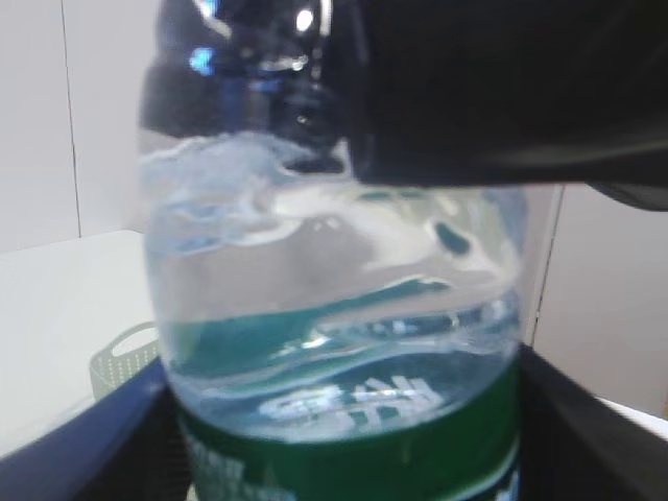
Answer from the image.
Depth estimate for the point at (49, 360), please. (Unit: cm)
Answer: 66.2
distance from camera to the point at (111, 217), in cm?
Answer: 107.8
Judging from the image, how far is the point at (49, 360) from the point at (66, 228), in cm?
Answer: 44.0
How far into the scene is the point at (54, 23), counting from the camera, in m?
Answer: 0.862
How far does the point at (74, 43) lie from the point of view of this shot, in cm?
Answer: 88.9
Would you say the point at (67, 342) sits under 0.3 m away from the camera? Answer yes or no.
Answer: No.
